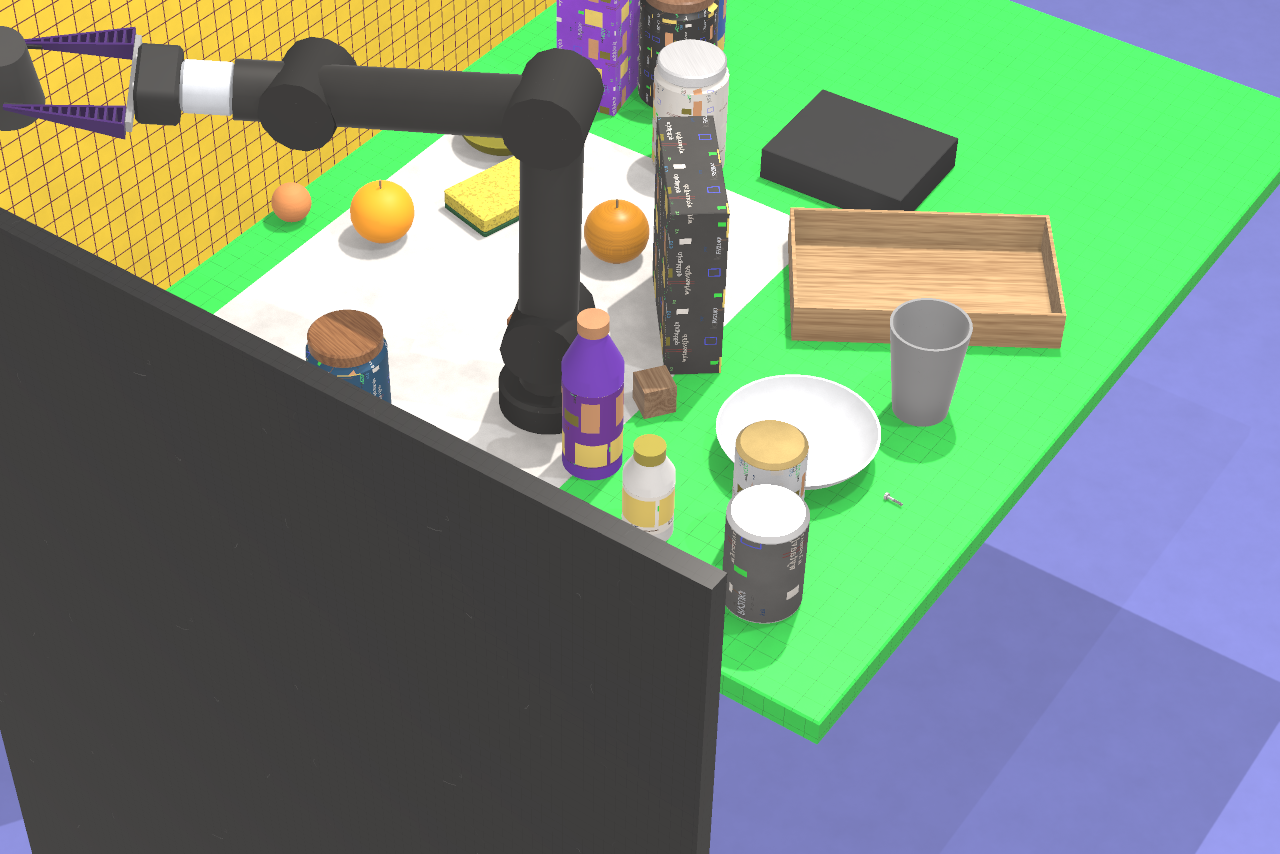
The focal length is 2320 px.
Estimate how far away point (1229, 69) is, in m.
4.391
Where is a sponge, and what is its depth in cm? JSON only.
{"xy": [487, 198], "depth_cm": 250.5}
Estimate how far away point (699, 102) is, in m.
2.494
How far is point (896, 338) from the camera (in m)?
2.221
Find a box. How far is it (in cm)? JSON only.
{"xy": [690, 244], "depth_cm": 222.4}
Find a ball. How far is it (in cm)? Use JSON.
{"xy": [291, 202], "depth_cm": 247.9}
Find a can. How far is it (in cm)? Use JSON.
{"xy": [765, 553], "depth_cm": 202.3}
